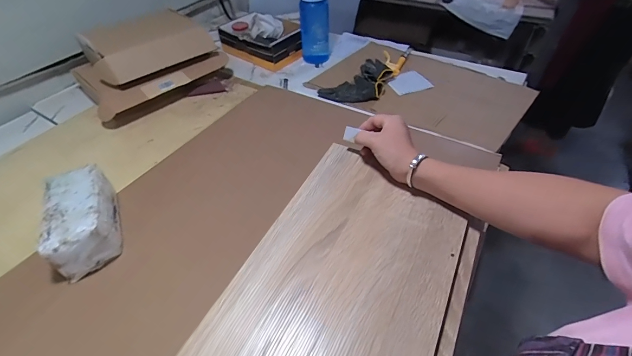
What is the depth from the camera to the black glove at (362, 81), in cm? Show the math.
Opposite edges: (328, 100), (385, 64)
Real size parallel to the image plane ≈ 22.8 cm
Size in pixels = √((385 − 328)² + (100 − 64)²) = 67 px
Focal length ≈ 330 px
Distance = focal length × real size ÷ size in pixels = 330 × 22.8 ÷ 67 = 112.3 cm
